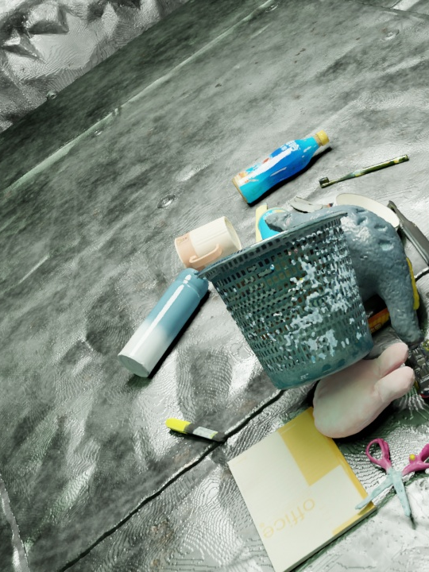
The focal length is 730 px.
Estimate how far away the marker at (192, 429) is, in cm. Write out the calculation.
Edge pixels: (165, 422), (226, 439)
Physical span parallel to the image plane ≈ 9.6 cm
Span in pixels = √((226 - 165)² + (439 - 422)²) = 63 px
Depth = focal length · physical span / span in pixels = 730 · 9.6 / 63 = 111.2 cm
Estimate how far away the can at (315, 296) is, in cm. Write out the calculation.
Edge pixels: (301, 264), (329, 312)
Physical span parallel to the image plane ≈ 9.0 cm
Span in pixels = √((329 - 301)² + (312 - 264)²) = 56 px
Depth = focal length · physical span / span in pixels = 730 · 9.0 / 56 = 117.3 cm
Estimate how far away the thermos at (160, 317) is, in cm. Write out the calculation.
Edge pixels: (198, 273), (129, 370)
Physical span parallel to the image plane ≈ 21.4 cm
Span in pixels = √((198 - 129)² + (370 - 273)²) = 119 px
Depth = focal length · physical span / span in pixels = 730 · 21.4 / 119 = 131.3 cm
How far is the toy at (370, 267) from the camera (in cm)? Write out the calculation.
Edge pixels: (273, 212), (423, 339)
Physical span parallel to the image plane ≈ 30.2 cm
Span in pixels = √((423 - 273)² + (339 - 212)²) = 197 px
Depth = focal length · physical span / span in pixels = 730 · 30.2 / 197 = 111.9 cm
